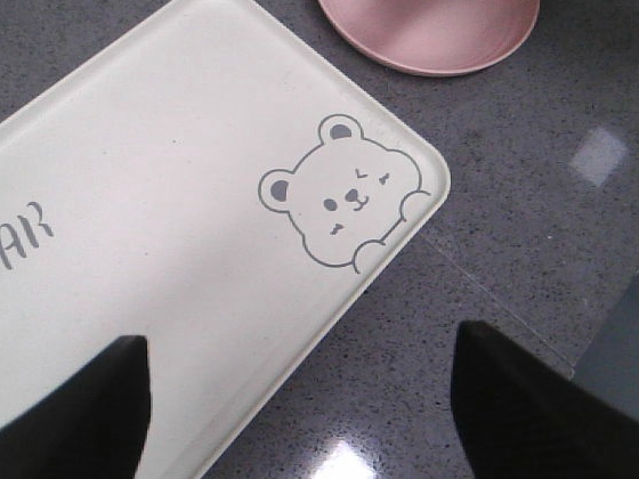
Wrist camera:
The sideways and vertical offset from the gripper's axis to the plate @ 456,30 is 14.4 centimetres to the right and 4.7 centimetres up.
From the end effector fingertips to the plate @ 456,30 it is 44.0 centimetres.
